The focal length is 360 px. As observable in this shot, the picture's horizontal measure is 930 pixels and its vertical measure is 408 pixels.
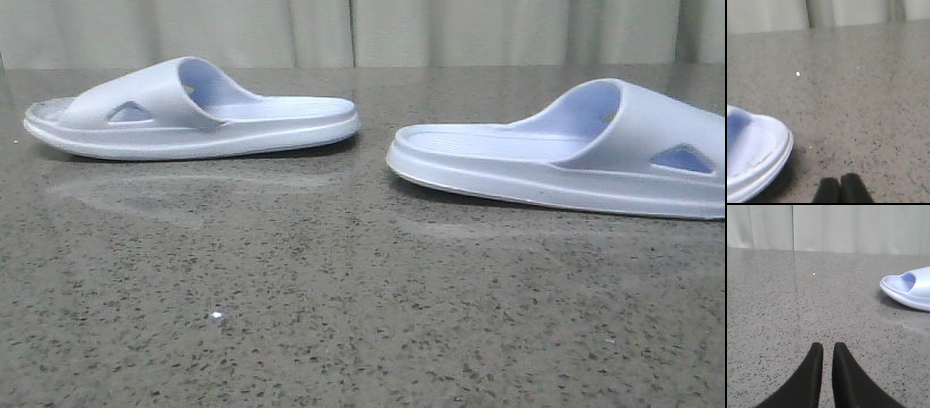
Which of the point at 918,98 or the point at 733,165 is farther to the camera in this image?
the point at 918,98

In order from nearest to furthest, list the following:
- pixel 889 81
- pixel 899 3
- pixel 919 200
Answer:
pixel 919 200 → pixel 889 81 → pixel 899 3

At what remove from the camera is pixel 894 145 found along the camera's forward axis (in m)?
0.277

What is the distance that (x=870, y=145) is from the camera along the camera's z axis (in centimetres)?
28.0

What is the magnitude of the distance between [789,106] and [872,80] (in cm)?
9.9

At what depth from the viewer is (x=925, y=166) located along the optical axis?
0.249m

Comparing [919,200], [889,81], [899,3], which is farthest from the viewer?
[899,3]

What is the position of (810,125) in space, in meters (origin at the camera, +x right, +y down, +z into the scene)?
(-0.016, 0.021, 0.318)

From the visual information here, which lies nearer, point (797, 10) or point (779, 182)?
point (779, 182)

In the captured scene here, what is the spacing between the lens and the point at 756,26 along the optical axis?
626 mm

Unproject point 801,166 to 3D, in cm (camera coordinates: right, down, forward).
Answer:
(-2.0, 4.8, 26.5)

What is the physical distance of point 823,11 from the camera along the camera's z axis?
0.615 m

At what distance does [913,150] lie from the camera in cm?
26.9

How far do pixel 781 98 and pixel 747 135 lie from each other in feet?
0.328

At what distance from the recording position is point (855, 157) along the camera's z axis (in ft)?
0.878

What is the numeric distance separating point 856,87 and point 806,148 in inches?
4.77

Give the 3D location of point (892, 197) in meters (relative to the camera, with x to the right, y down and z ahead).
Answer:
(0.040, 0.060, 0.225)

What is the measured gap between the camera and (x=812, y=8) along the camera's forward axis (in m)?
0.613

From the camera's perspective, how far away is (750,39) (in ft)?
1.921

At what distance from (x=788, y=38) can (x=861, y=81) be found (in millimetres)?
218

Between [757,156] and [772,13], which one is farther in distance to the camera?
[772,13]

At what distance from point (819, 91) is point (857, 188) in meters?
0.282

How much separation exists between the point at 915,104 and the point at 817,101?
96mm
